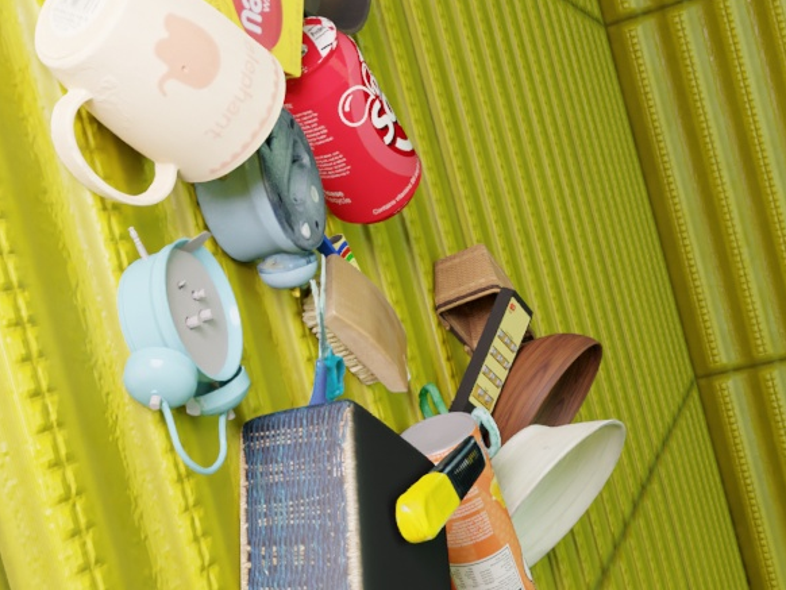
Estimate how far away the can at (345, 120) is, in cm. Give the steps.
Opposite edges: (305, 18), (389, 218)
Actual span across the view ~ 14.9 cm
Apparent span = sqrt((389 - 305)**2 + (218 - 18)**2) = 217 px
Focal length ~ 1240 px
Depth = focal length * actual span / apparent span = 1240 * 14.9 / 217 = 85.1 cm
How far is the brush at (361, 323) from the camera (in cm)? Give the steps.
Opposite edges: (324, 257), (408, 391)
Actual span across the view ~ 10.8 cm
Apparent span = sqrt((408 - 324)**2 + (391 - 257)**2) = 158 px
Depth = focal length * actual span / apparent span = 1240 * 10.8 / 158 = 84.8 cm
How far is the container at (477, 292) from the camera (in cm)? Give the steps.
Opposite edges: (434, 263), (484, 327)
Actual span across the view ~ 7.4 cm
Apparent span = sqrt((484 - 434)**2 + (327 - 263)**2) = 81 px
Depth = focal length * actual span / apparent span = 1240 * 7.4 / 81 = 113.3 cm
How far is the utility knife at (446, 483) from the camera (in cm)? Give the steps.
Opposite edges: (480, 443), (401, 536)
Actual span across the view ~ 7.4 cm
Apparent span = sqrt((480 - 401)**2 + (536 - 443)**2) = 122 px
Depth = focal length * actual span / apparent span = 1240 * 7.4 / 122 = 75.2 cm
